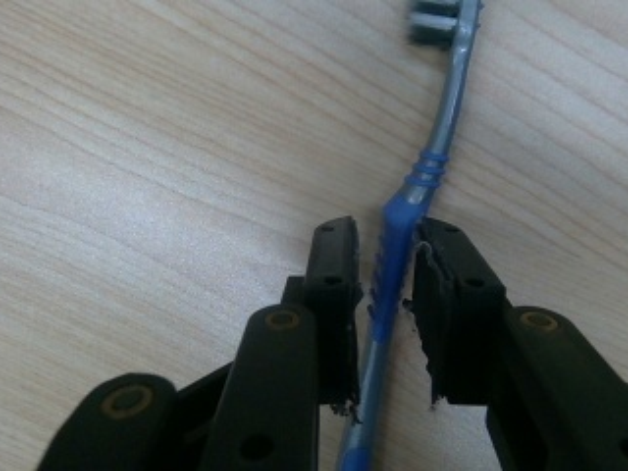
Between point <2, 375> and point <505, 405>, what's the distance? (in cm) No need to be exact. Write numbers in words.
fourteen centimetres

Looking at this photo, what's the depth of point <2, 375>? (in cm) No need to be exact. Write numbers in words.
thirteen centimetres

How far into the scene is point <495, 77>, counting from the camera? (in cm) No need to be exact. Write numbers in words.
eleven centimetres

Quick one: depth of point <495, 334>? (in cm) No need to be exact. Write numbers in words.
seven centimetres

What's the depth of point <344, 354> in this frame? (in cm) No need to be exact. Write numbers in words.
eight centimetres

